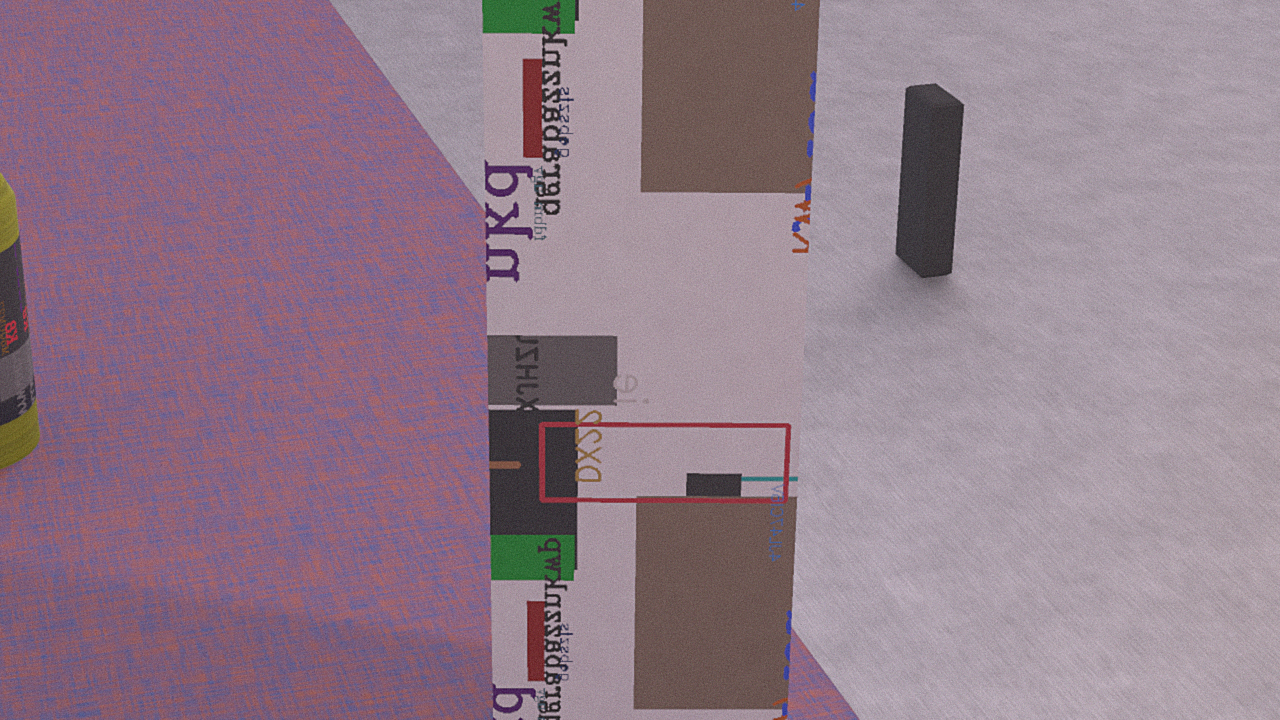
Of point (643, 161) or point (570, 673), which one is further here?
point (570, 673)

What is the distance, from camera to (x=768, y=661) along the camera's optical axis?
446 mm

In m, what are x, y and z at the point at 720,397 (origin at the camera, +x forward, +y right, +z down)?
(0.423, 0.014, 0.007)

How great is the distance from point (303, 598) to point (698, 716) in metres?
0.27

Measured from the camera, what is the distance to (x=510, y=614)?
0.44 metres

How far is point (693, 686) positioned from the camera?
449 millimetres

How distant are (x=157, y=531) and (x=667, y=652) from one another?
0.33 m

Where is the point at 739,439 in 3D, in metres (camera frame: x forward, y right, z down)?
(0.427, 0.018, 0.014)

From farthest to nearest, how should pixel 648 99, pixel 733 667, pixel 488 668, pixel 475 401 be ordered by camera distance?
1. pixel 475 401
2. pixel 488 668
3. pixel 733 667
4. pixel 648 99

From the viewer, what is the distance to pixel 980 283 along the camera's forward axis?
2782 mm

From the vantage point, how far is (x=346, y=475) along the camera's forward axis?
0.77m

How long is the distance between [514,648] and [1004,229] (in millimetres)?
2543

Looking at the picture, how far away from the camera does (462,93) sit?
337.3 cm

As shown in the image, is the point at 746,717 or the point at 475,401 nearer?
the point at 746,717

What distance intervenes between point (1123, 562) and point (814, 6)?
186.7cm

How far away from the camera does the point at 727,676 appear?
448mm

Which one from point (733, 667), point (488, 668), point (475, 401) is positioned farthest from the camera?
point (475, 401)

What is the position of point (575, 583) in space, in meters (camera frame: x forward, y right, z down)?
(0.439, -0.012, 0.041)

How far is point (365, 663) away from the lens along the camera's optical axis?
2.200 feet

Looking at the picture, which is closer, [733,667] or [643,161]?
[643,161]

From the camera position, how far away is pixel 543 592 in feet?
1.44

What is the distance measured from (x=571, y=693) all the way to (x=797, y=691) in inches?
8.69

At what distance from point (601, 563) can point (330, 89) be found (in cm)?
71.4
